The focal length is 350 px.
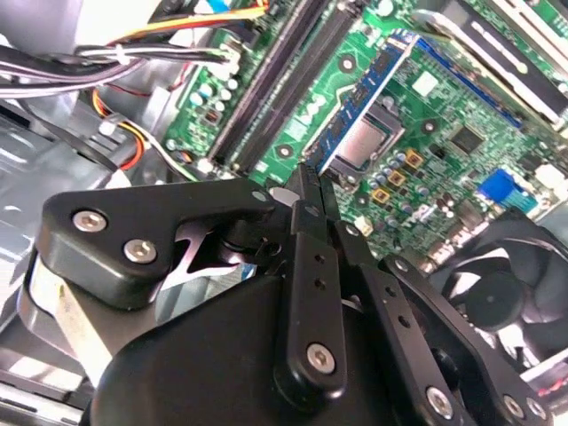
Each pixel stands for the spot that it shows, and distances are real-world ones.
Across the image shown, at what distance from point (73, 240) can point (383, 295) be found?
0.074 m

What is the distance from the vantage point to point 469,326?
10.5cm

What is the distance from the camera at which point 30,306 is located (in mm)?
82

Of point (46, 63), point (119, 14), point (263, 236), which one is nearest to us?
point (263, 236)

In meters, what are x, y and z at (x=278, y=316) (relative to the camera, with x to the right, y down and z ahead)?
(-0.001, 0.024, 0.078)

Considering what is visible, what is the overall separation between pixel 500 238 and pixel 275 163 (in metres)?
0.163

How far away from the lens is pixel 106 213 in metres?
0.079

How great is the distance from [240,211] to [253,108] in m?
0.152

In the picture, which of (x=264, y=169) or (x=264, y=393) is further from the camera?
(x=264, y=169)

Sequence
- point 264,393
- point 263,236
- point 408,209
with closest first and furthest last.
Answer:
point 264,393 < point 263,236 < point 408,209

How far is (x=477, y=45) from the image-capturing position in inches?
6.30

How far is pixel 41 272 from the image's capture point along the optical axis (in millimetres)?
75

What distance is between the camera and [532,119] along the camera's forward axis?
0.597 ft

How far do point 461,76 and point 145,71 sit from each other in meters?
0.216

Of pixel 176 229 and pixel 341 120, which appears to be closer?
pixel 176 229

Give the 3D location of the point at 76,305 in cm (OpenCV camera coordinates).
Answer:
(-4.1, 1.9, 7.0)

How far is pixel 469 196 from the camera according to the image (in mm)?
281

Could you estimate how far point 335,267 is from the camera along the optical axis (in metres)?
0.096

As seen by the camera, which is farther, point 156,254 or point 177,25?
point 177,25

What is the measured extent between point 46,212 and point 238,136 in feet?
0.623

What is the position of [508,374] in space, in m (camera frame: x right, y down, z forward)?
(0.059, 0.043, 0.091)

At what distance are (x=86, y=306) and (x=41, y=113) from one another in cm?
19.5

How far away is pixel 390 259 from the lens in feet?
0.409
